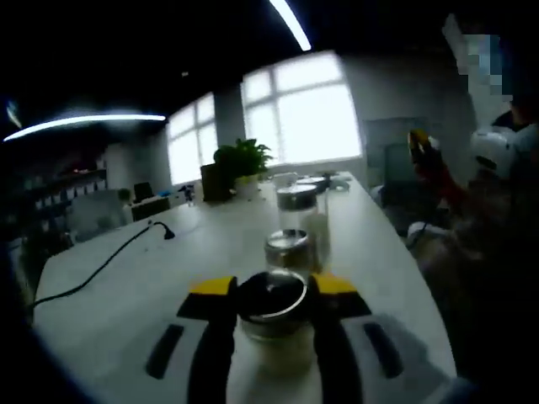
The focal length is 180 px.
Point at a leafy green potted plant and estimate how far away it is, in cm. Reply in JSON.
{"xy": [242, 162], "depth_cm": 104.0}
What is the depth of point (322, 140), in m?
2.38
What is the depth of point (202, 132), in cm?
329.1
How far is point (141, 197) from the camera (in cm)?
260.8
